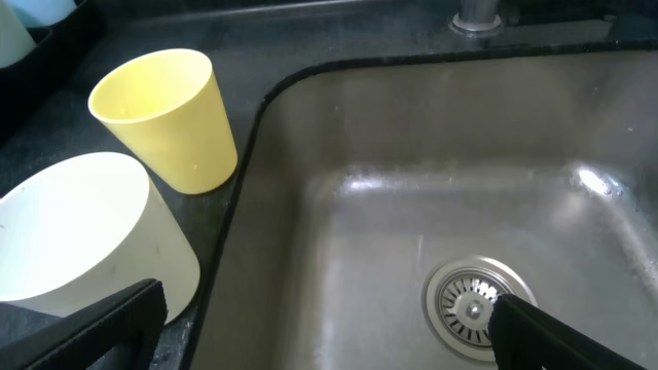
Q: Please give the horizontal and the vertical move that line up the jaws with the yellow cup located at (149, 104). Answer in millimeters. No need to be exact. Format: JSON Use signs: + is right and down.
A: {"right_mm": -132, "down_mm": -12}
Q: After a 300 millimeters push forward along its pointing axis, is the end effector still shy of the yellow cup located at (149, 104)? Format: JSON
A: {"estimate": false}
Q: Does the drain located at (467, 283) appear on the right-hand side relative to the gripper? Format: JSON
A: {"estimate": true}
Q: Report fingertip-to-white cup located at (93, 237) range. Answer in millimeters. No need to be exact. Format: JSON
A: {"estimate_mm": 107}
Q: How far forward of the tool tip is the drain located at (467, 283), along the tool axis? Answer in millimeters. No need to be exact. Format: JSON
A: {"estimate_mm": 218}
